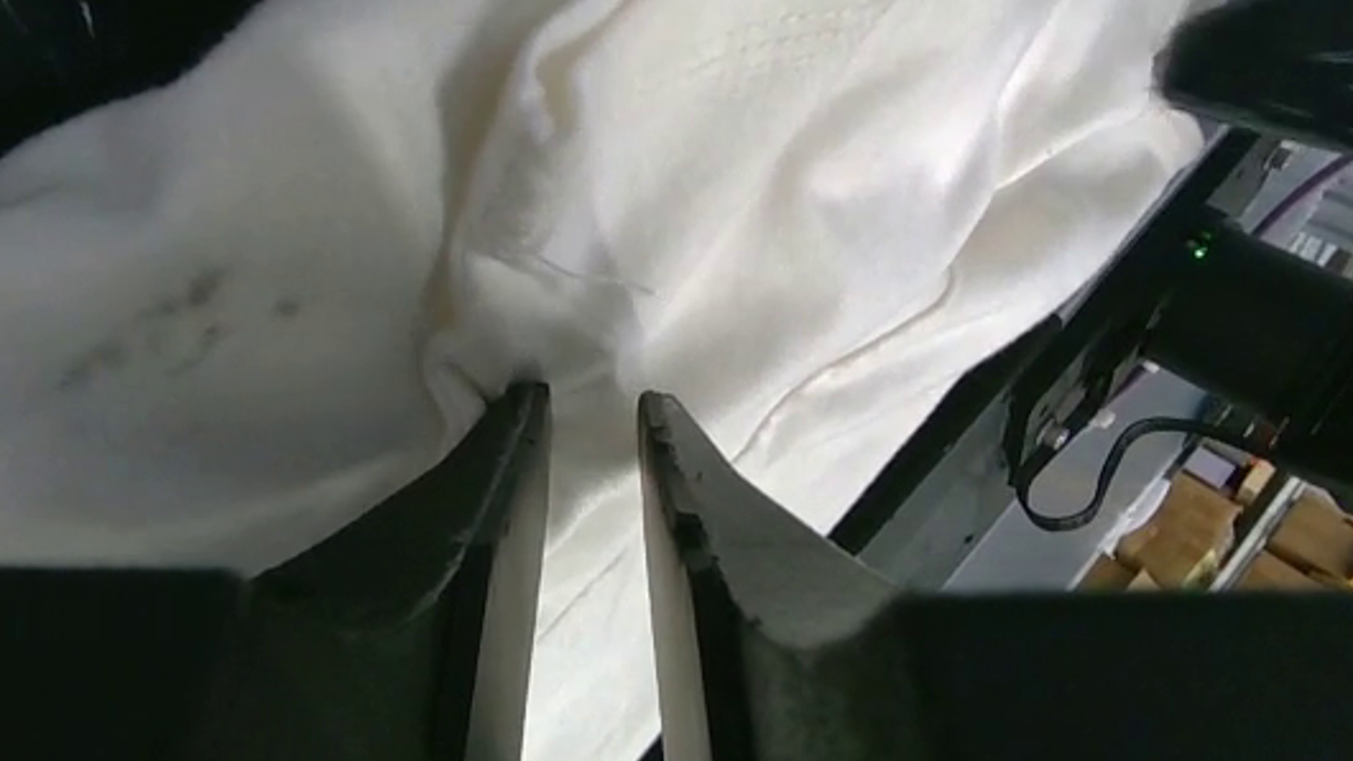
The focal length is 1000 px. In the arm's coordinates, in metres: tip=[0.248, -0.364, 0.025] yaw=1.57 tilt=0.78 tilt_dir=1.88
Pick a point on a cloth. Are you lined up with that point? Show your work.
Cloth: pixel (718, 77)
Going straight down, the gripper lands at: (588, 409)
Gap right in the image: about 0.012 m
Gap up in the image: about 0.053 m
Image right, in the arm's axes = (cos(yaw), sin(yaw)) = (cos(1.57), sin(1.57)) = (0.001, 1.000)
Image up, in the arm's axes = (-sin(yaw), cos(yaw)) = (-1.000, 0.001)
Move = gap right * image right + gap up * image up = 0.012 * (0.001, 1.000) + 0.053 * (-1.000, 0.001) = (-0.053, 0.012) m
Goal = tip + move = (0.248, -0.364) + (-0.053, 0.012) = (0.195, -0.352) m
Length of the move = sqrt((-0.053)^2 + 0.012^2) = 0.054 m
Lined up (within 0.02 m)? 0.054 >= 0.02, so no
